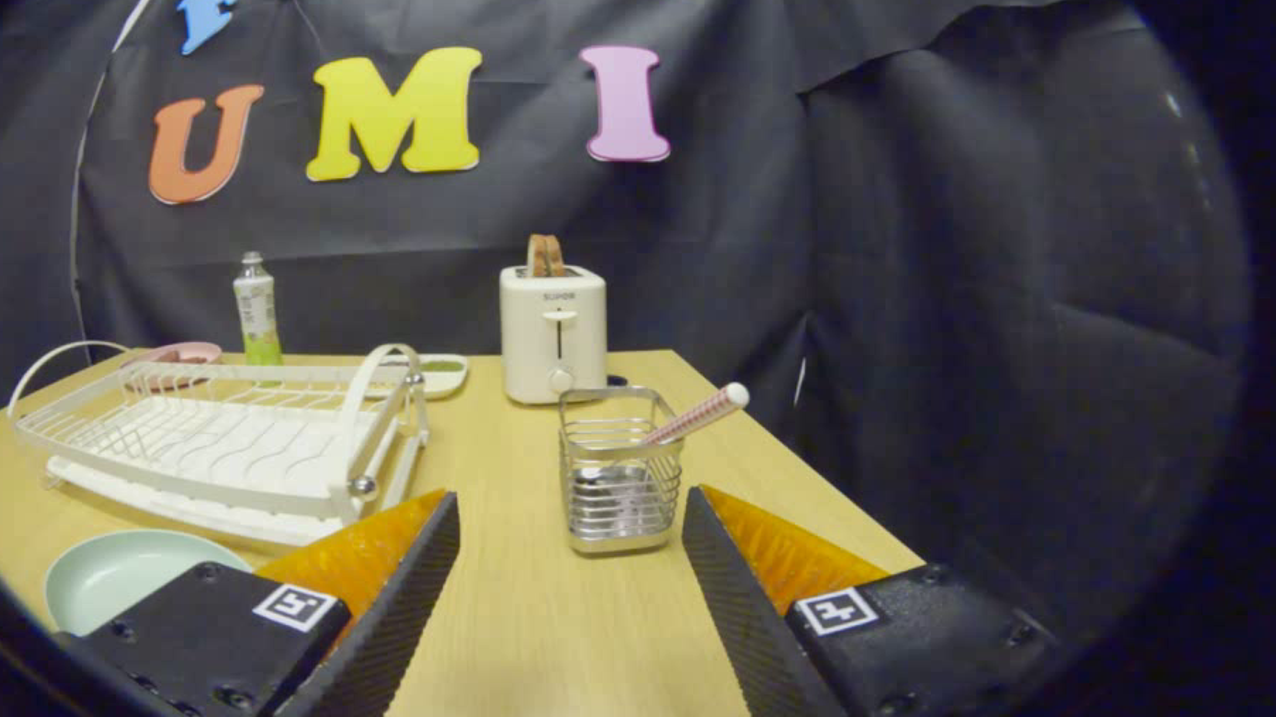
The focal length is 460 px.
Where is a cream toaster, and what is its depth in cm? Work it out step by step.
Location: (552, 307)
Edge pixels: (501, 335), (606, 333)
Span in the image = sqrt((606 - 501)^2 + (335 - 333)^2) = 105 px
Real span: about 11.8 cm
Depth = focal length * real span / span in the image = 460 * 11.8 / 105 = 51.7 cm
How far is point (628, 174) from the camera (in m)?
0.836
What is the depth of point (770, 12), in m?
0.786
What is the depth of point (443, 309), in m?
0.820
